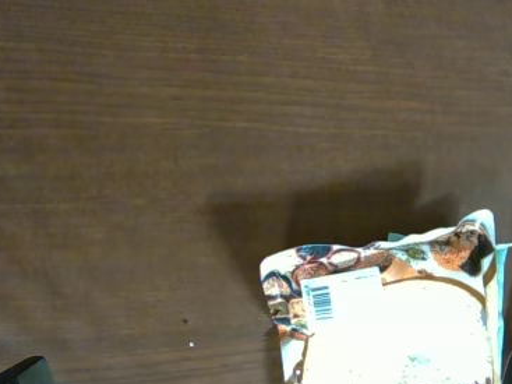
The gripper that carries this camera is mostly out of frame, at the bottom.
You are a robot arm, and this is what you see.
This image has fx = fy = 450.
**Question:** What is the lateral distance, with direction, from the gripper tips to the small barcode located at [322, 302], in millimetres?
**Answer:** 27 mm to the right

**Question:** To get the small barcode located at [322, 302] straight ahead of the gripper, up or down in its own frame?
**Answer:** down

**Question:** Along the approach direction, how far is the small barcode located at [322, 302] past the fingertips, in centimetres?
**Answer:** 15.9 cm

